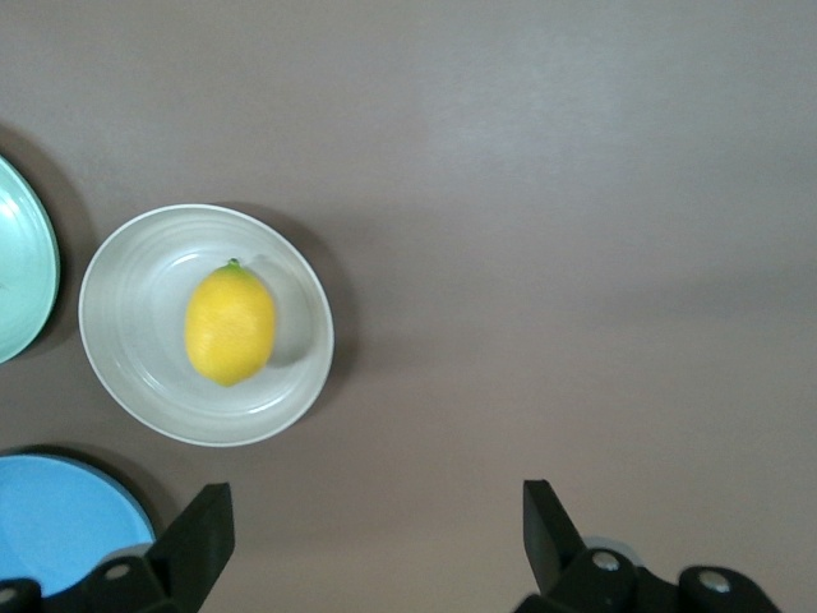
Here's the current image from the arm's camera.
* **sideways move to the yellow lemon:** Left by 4.4 inches
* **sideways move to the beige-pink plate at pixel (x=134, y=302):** Left by 8.3 inches
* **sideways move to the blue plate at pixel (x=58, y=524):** Left by 12.2 inches
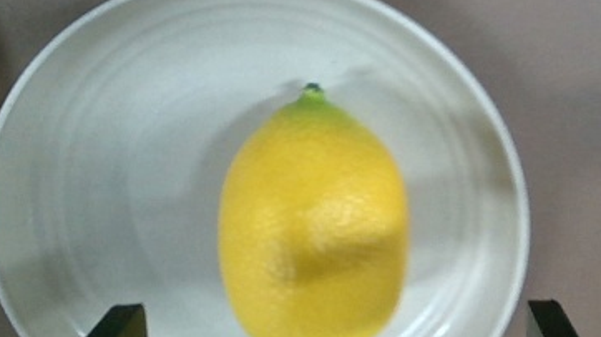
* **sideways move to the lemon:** Left by 0.3 inches
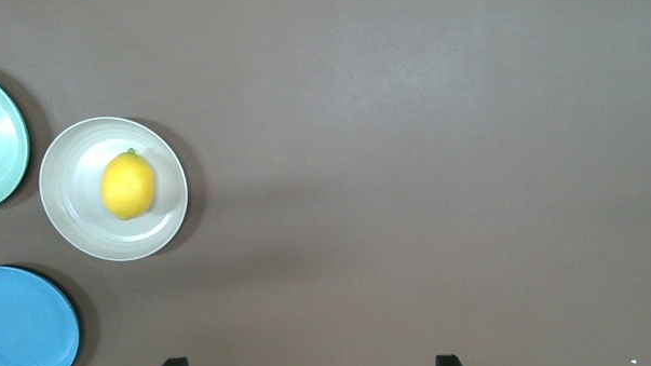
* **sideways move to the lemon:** Left by 9.9 inches
